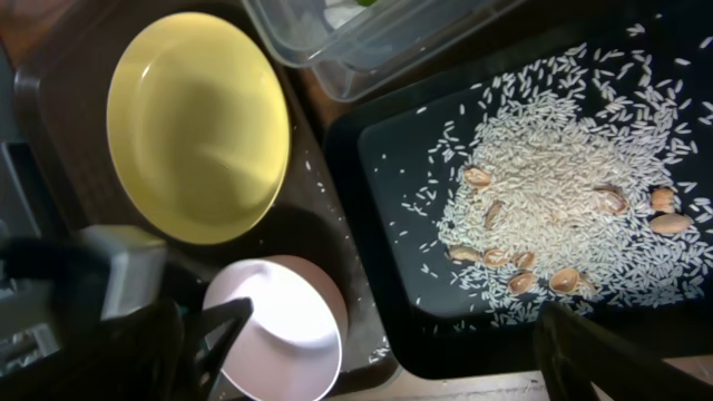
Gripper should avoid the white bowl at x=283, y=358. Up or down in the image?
up

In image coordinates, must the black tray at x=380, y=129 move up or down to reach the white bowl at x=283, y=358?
down

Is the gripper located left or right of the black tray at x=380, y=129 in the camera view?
left

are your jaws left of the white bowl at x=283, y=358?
no

